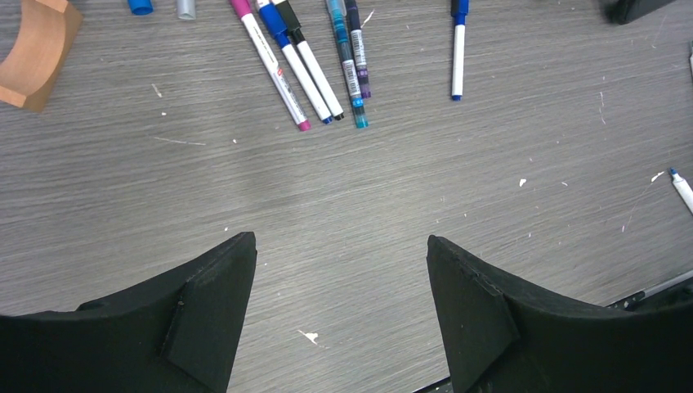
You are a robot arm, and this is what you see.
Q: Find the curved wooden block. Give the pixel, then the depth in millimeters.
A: (x=33, y=53), 232mm
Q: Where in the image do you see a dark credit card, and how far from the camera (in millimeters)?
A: I can't tell, because I don't see any dark credit card.
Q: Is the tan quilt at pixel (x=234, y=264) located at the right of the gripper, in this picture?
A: I don't see a tan quilt.
